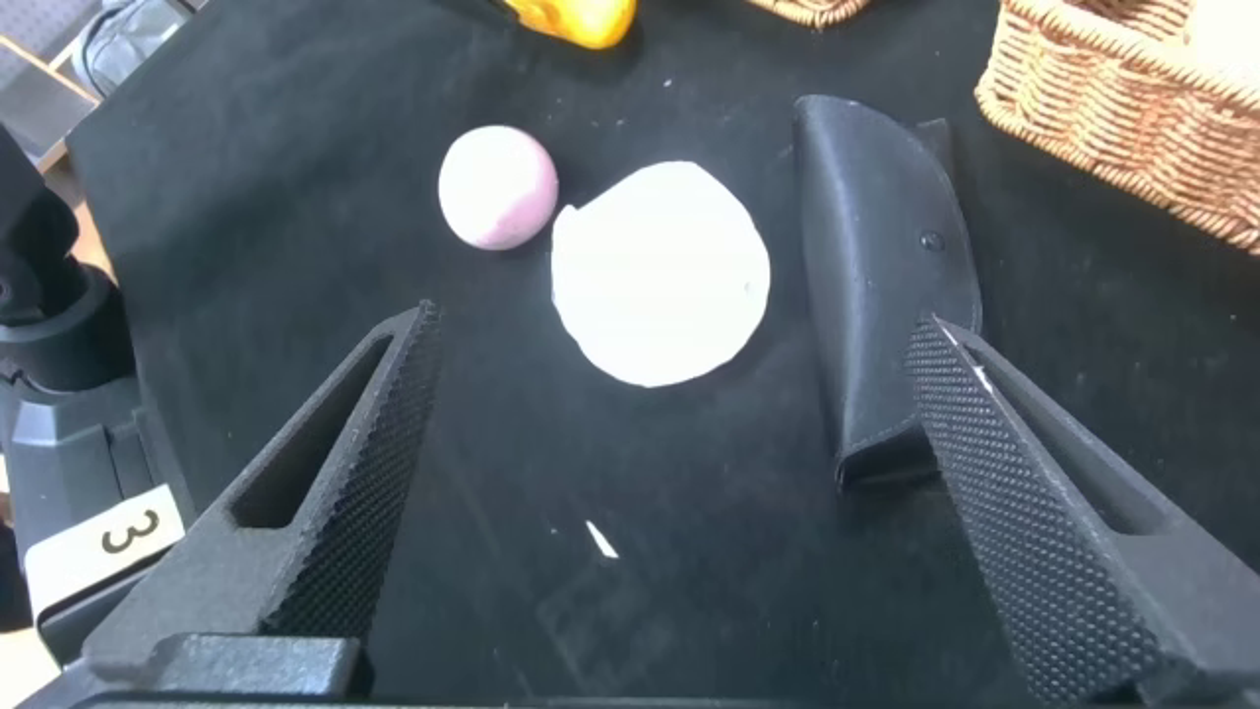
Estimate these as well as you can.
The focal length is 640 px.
1. Do you know how wide the ball near [497, 178] is?
6.5 cm
2. Of the ball near [497, 178] and the white tag near [93, 550], which sits deeper in the scene?
the white tag
